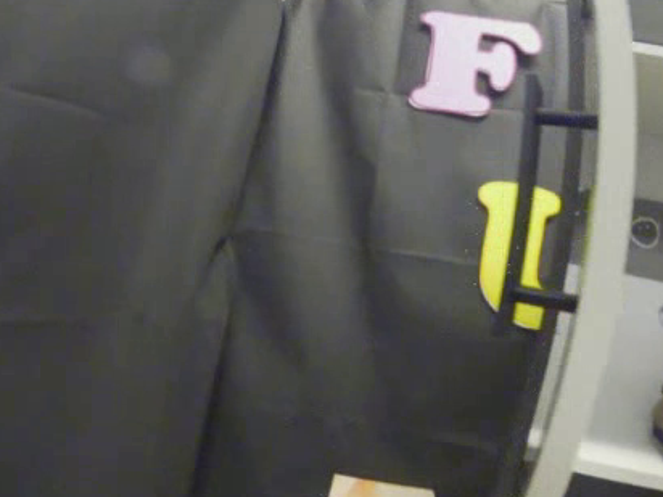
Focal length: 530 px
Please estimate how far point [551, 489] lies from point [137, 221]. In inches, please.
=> 32 in.
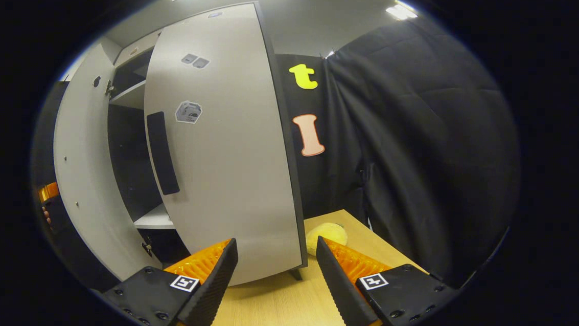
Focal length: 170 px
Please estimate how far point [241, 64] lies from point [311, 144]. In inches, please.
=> 32 in.
